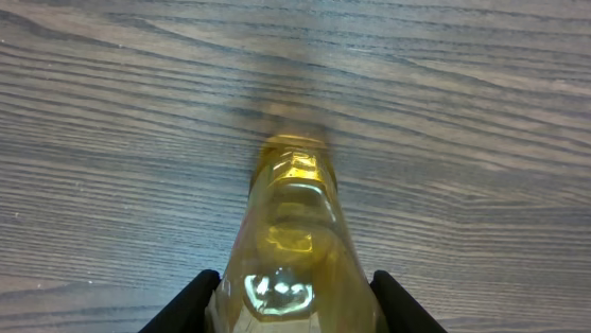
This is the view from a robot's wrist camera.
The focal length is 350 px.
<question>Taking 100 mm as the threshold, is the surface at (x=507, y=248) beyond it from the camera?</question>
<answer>Yes.</answer>
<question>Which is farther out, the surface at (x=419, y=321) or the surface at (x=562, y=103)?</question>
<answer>surface at (x=562, y=103)</answer>
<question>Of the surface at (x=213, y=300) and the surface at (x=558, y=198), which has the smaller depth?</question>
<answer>surface at (x=213, y=300)</answer>
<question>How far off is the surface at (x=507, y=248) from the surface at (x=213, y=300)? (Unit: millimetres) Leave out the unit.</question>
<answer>215</answer>
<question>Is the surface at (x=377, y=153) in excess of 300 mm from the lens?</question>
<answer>No.</answer>
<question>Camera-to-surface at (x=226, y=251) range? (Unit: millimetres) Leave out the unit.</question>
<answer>216</answer>
